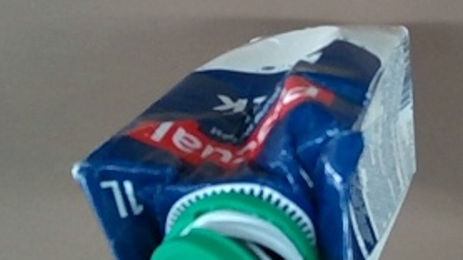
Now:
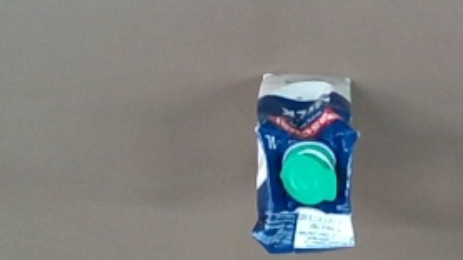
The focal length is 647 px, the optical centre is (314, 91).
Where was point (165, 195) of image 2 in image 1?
hidden
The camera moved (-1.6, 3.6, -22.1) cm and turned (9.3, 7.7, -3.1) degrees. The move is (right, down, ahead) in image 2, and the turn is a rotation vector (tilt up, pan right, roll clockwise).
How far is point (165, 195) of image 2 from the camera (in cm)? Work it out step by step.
Match in image 1: hidden, so can't triangulate
Depth ≈ 57.2 cm
